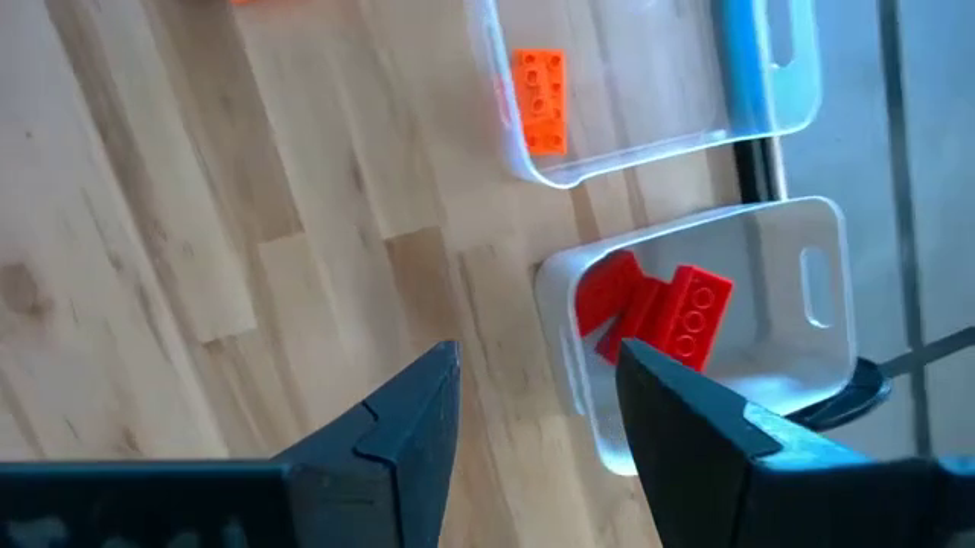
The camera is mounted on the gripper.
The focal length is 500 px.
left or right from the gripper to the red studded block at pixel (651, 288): right
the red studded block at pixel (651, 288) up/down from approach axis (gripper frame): down: 69 millimeters
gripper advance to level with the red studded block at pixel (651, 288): 210 millimeters
